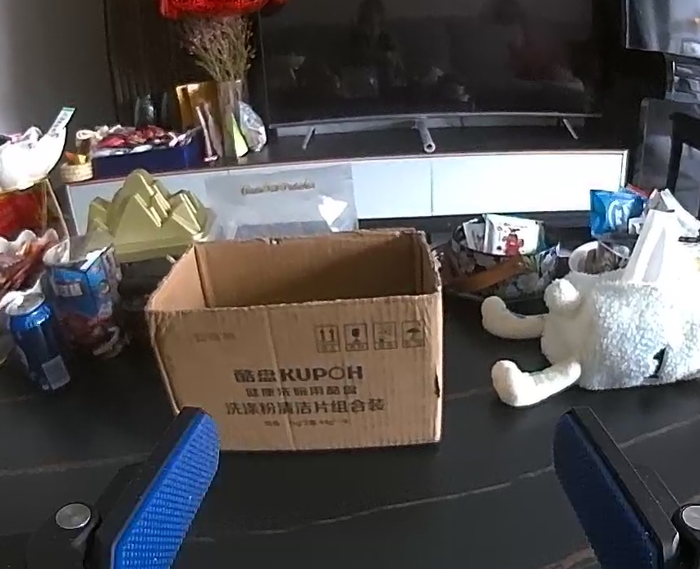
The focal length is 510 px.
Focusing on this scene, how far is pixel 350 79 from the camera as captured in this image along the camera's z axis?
1.68 m

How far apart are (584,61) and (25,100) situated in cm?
303.2

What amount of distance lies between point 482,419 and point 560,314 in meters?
0.13

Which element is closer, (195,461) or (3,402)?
(195,461)

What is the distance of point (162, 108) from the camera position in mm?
1774

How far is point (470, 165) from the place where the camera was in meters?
1.51

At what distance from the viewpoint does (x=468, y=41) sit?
1.59 meters

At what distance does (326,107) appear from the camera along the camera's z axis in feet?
5.69

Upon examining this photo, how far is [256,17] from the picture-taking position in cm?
158.0

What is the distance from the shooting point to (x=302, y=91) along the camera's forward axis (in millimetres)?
1708

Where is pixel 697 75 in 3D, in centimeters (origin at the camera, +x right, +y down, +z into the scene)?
(104.7, -63.6, 117.4)

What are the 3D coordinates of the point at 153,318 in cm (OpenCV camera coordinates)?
(-15.5, 2.7, 37.7)

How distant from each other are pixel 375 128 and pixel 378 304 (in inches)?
61.04

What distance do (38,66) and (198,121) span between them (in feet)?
6.09

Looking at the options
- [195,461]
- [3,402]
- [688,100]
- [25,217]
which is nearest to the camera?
[195,461]

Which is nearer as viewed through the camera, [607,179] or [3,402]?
[3,402]

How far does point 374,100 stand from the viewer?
5.628 ft
